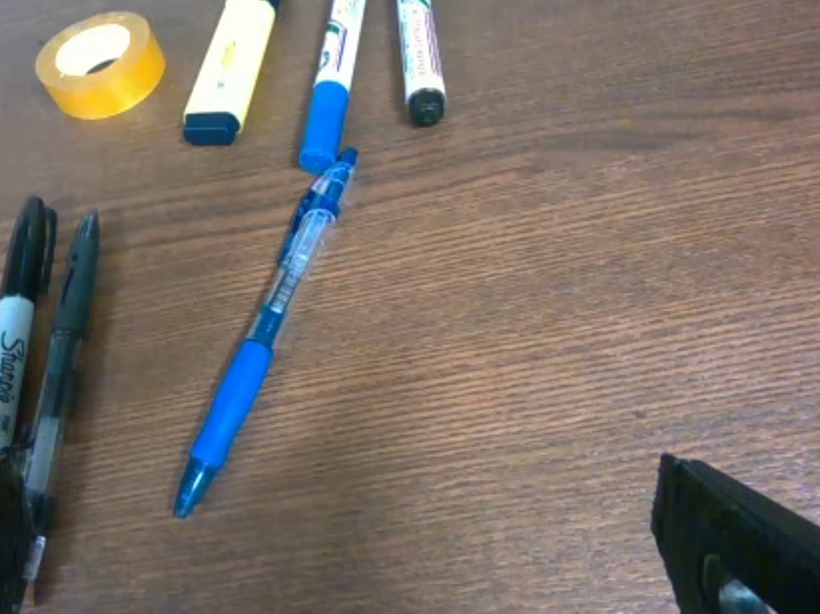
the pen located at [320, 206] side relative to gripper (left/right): Left
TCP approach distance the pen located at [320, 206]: 6.0 inches
